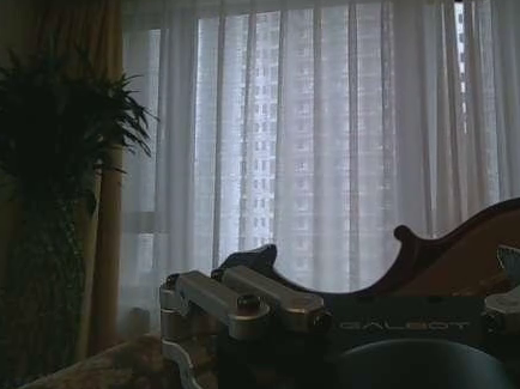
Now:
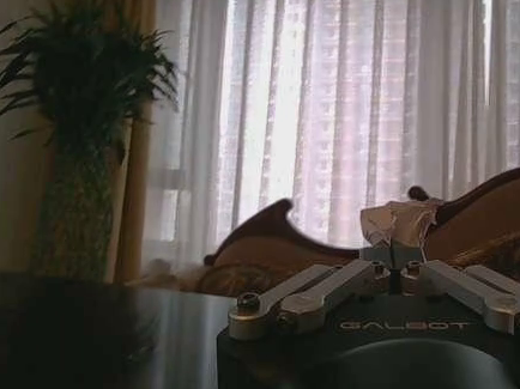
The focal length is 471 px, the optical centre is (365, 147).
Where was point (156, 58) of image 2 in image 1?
[125, 103]
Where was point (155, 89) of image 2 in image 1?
[125, 135]
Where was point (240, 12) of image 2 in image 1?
[210, 49]
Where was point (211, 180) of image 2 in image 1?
[188, 222]
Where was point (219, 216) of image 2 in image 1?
[198, 259]
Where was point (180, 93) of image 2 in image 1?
[151, 135]
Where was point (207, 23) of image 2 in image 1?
[177, 61]
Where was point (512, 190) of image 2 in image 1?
[498, 225]
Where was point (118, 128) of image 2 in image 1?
[87, 179]
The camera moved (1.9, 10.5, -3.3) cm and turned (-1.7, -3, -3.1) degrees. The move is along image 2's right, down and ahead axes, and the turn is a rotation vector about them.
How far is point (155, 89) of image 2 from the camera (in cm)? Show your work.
Same point in image 1: (125, 135)
Lens distortion: small
With the camera's turn undone = (125, 135) rotated by (1.7, 3, 3.1) degrees = (156, 109)
Shift in y = 109 - 89 = 20 px
Pixels from centre = 109 - 147 = -38 px
Depth = (focal length × move down - pixels from centre × move ahead) / shift = (471 × 10.5 - (-38) × (-3.3)) / 20 = (4945.5 - 125.4) / 20 = 4820.1 / 20 = 241.0 cm
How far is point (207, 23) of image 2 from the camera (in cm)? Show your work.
Same point in image 1: (177, 61)
Lens distortion: small
With the camera's turn undone = (177, 61) rotated by (1.7, 3, 3.1) degrees = (209, 39)
Shift in y = 39 - 23 = 16 px
Pixels from centre = 39 - 147 = -108 px
Depth = (focal length × move down - pixels from centre × move ahead) / shift = (471 × 10.5 - (-108) × (-3.3)) / 16 = (4945.5 - 356.4) / 16 = 4589.1 / 16 = 286.8 cm
